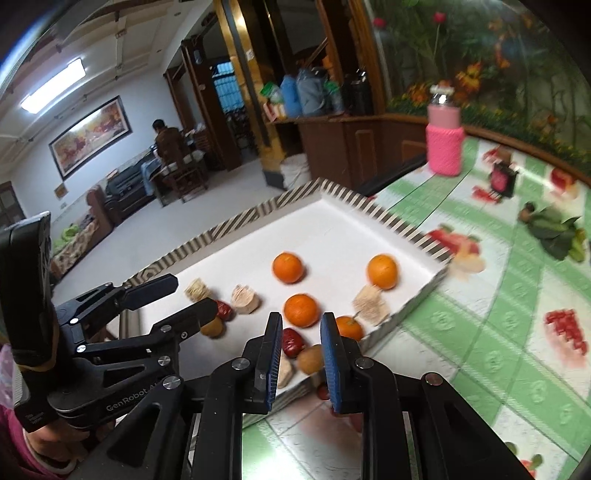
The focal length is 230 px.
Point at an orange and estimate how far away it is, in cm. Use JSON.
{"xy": [300, 309], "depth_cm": 19.0}
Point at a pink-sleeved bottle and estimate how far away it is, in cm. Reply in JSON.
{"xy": [446, 135], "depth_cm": 31.1}
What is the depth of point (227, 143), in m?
3.18
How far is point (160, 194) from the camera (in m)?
2.99
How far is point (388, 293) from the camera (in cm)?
21.0
